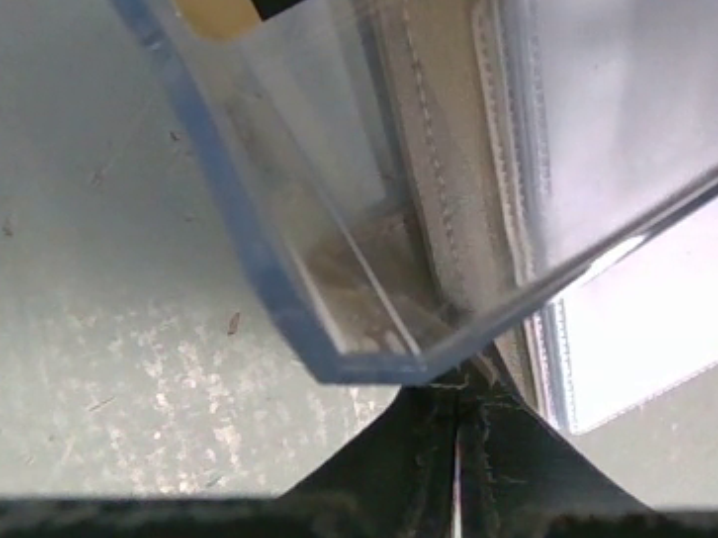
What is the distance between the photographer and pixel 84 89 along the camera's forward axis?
10.1cm

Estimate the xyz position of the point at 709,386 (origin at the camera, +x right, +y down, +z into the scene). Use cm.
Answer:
(8.3, 2.8, 19.4)

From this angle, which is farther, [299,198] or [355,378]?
[355,378]

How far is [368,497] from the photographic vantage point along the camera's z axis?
0.263 feet

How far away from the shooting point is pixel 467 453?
0.304ft

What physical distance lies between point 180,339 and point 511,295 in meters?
0.050

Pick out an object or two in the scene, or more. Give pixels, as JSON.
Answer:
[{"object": "clear plastic box", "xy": [275, 165]}]

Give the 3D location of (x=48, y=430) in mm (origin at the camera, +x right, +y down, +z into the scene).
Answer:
(-44, 23, 129)

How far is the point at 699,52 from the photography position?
11.4cm

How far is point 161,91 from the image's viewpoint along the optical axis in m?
0.104

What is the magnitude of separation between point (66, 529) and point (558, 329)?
0.378 ft

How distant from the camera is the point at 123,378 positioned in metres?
0.129

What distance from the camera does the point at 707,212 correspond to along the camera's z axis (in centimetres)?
13.5

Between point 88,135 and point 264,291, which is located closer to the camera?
point 88,135

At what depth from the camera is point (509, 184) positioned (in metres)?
0.119

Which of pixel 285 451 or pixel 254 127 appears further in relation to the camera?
pixel 285 451

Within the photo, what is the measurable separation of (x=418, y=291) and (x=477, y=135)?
0.028m

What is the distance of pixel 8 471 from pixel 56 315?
0.095 feet
